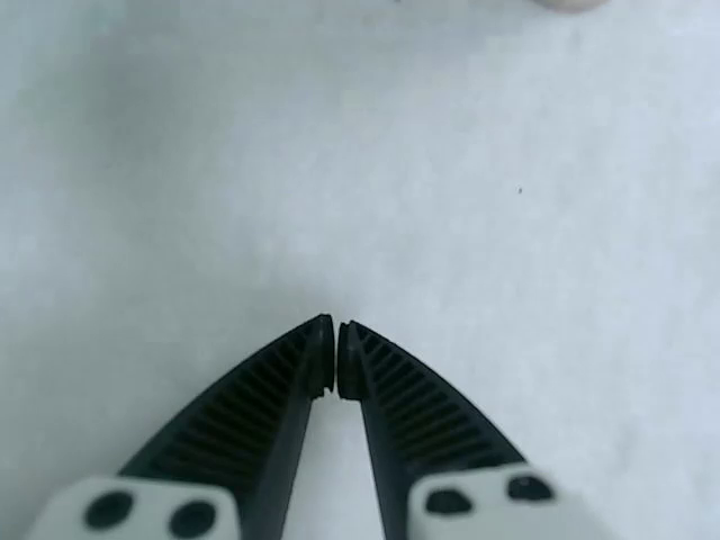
<question>Is the camera more than 7 cm away from the surface at 235,189?</question>
<answer>Yes.</answer>
<question>Depth to the surface at 570,469, please. Report lengths in centimetres.</question>
<answer>14.1</answer>
<question>I'd like the distance from the camera to the surface at 246,376. Report lengths in centimetres.</question>
<answer>10.8</answer>
<question>What is the depth value of the surface at 478,288 in centimetres?</question>
<answer>15.0</answer>
<question>Is the surface at 363,258 more distant from the camera than 7 cm?</question>
<answer>Yes.</answer>
<question>Could you estimate how far the surface at 468,257 is from the camera in centimetres?</question>
<answer>15.1</answer>
<question>What's the distance to the surface at 627,371 from the camera position in centimetres?</question>
<answer>14.7</answer>
